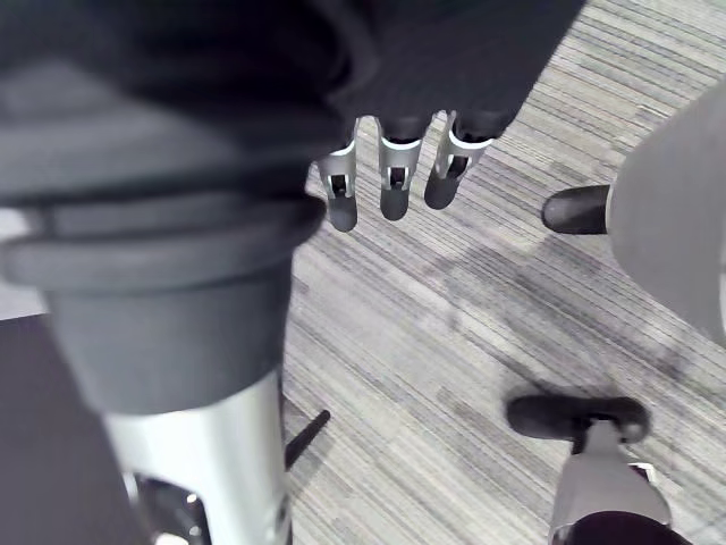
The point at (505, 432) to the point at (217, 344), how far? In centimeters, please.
67.2 cm or so.
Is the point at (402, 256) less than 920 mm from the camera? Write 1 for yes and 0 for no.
1
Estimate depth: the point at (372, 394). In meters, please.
Its depth is about 0.709 m.
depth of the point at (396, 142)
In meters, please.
Roughly 0.134 m.
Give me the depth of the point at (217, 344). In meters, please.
Close to 0.058 m.
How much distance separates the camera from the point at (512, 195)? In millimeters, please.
About 585 mm.
